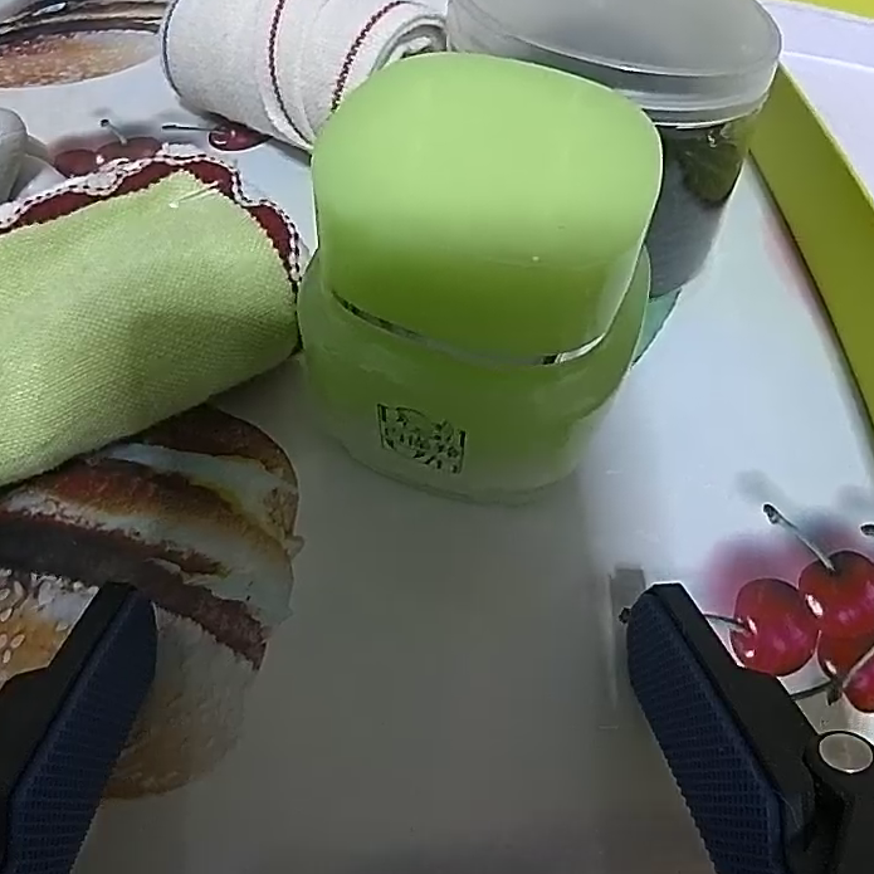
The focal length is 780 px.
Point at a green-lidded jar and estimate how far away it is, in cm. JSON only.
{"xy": [484, 198], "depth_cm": 9.3}
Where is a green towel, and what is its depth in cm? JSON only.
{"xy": [72, 317], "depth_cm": 11.8}
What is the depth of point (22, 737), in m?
0.074
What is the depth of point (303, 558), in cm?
12.8
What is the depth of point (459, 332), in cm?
9.8
